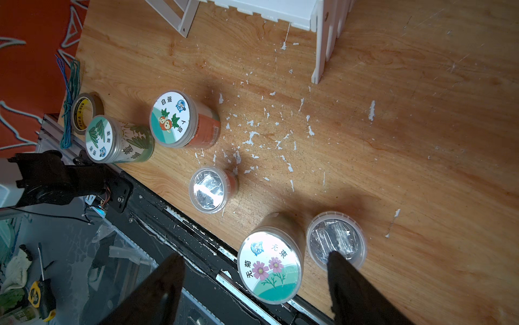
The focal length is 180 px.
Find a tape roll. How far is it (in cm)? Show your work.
Location: (87, 105)
Endpoints: (71, 124), (98, 96)
Size in pixels = √((98 - 71)² + (124 - 96)²) = 39 px
Physical size ≈ 10.2 cm
Distance from the camera = focal length × physical size / size in pixels = 180 × 10.2 / 39 = 47.1 cm
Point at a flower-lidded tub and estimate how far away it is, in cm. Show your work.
Location: (271, 253)
Endpoints: (237, 254), (303, 261)
Size in pixels = √((303 - 237)² + (261 - 254)²) = 66 px
Physical size ≈ 8.3 cm
Distance from the camera = focal length × physical size / size in pixels = 180 × 8.3 / 66 = 22.6 cm
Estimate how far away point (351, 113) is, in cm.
27.8
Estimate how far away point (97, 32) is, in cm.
47.1
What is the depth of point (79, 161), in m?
0.46
